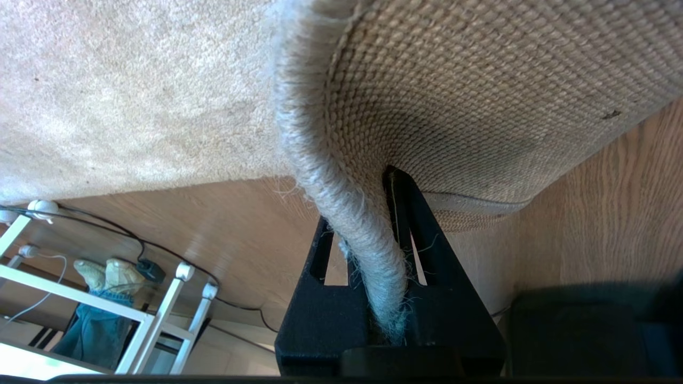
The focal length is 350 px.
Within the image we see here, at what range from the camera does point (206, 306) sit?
3.536 ft

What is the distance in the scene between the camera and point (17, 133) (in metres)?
0.515

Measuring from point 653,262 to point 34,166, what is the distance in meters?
0.959

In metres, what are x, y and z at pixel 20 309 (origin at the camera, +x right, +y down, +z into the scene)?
(-1.548, 0.532, 1.661)

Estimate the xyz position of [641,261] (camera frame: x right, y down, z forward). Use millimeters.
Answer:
(377, 79, 432)

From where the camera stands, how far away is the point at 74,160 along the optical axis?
552 millimetres

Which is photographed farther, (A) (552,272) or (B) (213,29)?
(A) (552,272)

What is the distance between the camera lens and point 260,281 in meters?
0.938

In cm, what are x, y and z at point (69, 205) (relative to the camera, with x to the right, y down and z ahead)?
(-61.4, 1.6, 77.5)

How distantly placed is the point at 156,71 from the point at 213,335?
204.3cm

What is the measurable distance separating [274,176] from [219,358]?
1998 millimetres

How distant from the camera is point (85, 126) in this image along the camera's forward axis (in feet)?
1.476

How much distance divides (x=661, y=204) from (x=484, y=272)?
0.260m

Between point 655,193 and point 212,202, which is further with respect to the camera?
point 212,202

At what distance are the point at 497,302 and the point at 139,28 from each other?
0.678 metres

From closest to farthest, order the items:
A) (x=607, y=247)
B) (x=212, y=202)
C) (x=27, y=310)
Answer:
(x=607, y=247)
(x=212, y=202)
(x=27, y=310)

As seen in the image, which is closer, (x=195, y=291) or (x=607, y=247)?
(x=607, y=247)

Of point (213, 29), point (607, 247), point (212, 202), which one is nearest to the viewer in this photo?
point (213, 29)

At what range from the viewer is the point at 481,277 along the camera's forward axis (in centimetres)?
57.3

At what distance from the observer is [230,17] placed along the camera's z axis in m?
0.263

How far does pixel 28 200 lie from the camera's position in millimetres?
780

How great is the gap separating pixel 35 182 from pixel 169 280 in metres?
0.605

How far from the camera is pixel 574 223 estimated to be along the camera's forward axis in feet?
1.307
